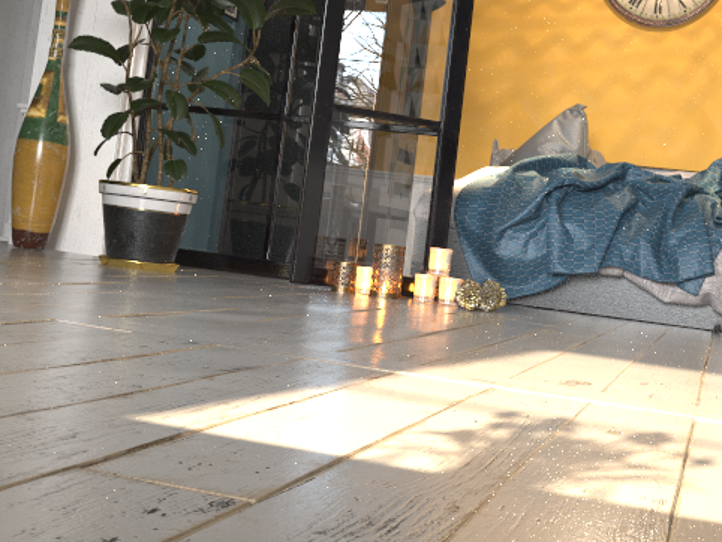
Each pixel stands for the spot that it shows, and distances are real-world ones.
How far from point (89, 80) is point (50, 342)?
3486 mm

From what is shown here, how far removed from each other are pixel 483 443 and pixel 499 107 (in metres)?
6.32

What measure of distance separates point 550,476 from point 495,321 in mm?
2798

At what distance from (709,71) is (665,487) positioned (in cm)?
638

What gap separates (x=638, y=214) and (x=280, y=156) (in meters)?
1.48

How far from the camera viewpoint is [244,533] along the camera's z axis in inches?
37.8

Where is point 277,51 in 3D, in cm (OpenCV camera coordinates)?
(-33, -88, 527)

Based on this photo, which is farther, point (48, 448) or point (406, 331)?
point (406, 331)

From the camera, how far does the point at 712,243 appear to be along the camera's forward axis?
520cm

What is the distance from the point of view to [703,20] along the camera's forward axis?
24.3 ft

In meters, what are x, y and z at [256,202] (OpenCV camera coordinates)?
(-0.42, -0.27, 5.29)

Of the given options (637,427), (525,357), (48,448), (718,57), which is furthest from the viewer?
(718,57)

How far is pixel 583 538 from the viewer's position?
3.59 feet

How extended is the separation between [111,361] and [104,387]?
267 mm

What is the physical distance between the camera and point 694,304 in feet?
17.2

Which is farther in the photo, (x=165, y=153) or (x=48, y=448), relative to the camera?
(x=165, y=153)

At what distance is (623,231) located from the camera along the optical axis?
17.5ft

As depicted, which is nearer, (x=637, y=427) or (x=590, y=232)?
(x=637, y=427)

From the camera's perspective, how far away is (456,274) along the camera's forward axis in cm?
559

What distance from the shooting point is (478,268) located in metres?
5.51

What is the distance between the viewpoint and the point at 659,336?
443 cm

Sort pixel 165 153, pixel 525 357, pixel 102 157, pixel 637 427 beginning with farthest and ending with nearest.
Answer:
pixel 102 157
pixel 165 153
pixel 525 357
pixel 637 427

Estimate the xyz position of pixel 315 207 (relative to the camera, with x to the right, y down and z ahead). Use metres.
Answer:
(-0.17, -0.23, 4.78)
